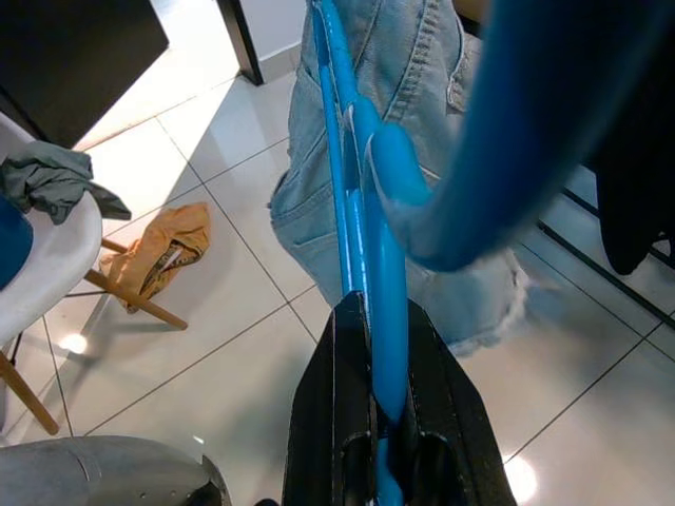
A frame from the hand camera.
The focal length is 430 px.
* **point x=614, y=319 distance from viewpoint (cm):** 89.4
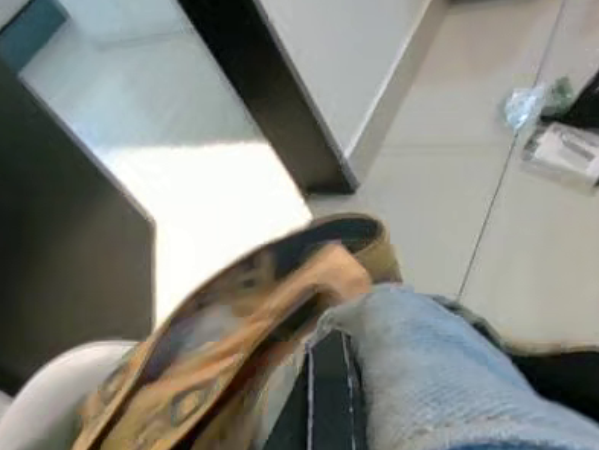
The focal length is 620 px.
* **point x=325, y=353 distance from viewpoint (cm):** 9.3
